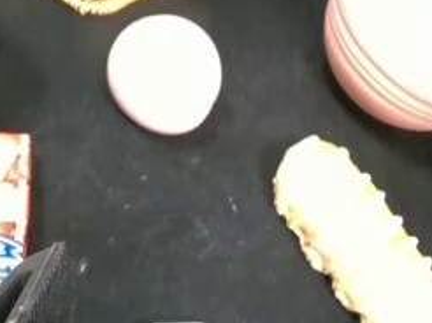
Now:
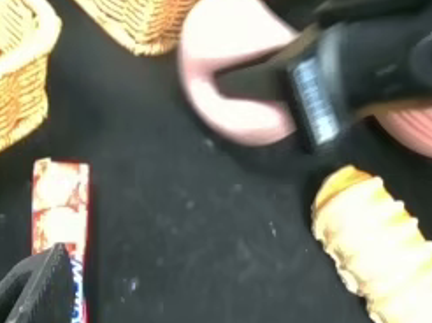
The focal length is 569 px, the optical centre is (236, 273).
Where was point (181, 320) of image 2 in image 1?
[135, 303]
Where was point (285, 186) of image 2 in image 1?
[245, 159]
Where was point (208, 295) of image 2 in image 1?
[164, 276]
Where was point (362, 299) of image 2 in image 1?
[328, 277]
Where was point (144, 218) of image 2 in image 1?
[93, 193]
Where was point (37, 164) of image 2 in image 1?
out of view
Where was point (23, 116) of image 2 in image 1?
out of view
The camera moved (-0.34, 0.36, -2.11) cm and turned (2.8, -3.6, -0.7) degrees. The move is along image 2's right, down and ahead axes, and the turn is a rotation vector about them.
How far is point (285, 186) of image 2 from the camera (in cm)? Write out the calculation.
Same point in image 1: (245, 159)
Lens distortion: small
Corrected for the turn = (245, 159) rotated by (-2.8, 3.6, 0.7) degrees = (282, 188)
Parallax in x = 282 - 285 = -3 px, too small to triangulate
Depth by eye ≈ 38.4 cm
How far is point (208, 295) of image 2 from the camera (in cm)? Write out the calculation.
Same point in image 1: (164, 276)
Lens distortion: small
Corrected for the turn = (164, 276) rotated by (-2.8, 3.6, 0.7) degrees = (200, 303)
Parallax in x = 200 - 208 = -8 px, too small to triangulate
Depth by eye ≈ 33.0 cm
